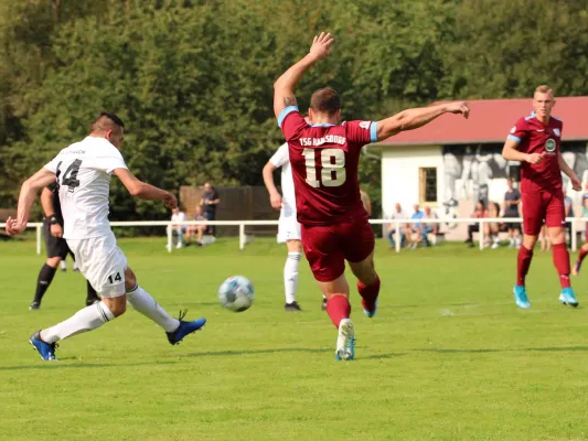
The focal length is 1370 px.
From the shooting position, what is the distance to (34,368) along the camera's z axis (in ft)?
33.6

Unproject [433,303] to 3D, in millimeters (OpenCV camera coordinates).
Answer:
(1745, 1046, 17192)

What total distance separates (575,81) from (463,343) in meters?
58.4

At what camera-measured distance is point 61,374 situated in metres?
9.84

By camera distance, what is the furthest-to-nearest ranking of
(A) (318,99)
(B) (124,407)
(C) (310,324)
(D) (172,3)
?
(D) (172,3), (C) (310,324), (A) (318,99), (B) (124,407)

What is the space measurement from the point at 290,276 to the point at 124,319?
202 cm

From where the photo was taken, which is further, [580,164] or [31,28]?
[31,28]

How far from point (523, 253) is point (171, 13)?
138ft

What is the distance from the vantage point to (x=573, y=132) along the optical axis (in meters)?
43.7

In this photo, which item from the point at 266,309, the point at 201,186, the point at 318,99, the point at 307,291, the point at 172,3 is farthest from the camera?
the point at 172,3

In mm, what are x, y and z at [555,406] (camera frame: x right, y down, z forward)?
(1524, 1083, 7985)

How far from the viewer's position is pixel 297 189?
10.4 meters

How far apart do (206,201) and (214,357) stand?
31.7 m

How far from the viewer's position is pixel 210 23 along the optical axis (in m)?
56.5

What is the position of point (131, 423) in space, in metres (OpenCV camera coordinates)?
(-0.89, 1.12, 7.52)

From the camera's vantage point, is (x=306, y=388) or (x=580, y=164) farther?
(x=580, y=164)

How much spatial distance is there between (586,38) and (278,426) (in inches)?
2503

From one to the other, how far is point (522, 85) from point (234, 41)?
18219 millimetres

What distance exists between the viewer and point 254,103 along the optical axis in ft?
184

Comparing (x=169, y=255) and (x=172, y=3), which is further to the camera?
(x=172, y=3)

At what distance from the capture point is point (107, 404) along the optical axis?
27.2 feet

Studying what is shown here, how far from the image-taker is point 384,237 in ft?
141

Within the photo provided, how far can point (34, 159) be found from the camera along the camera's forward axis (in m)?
57.1
